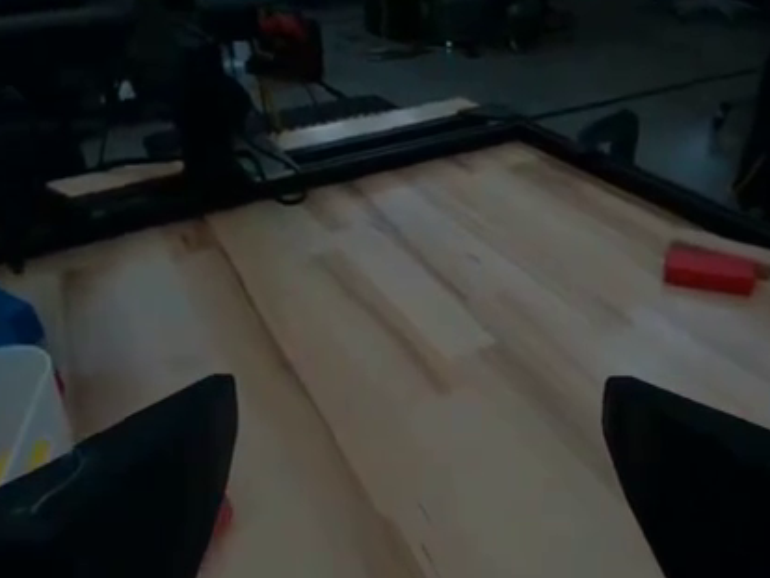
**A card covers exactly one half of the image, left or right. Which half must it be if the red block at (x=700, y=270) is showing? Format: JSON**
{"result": "left"}

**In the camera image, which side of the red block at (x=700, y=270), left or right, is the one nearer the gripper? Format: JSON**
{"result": "left"}

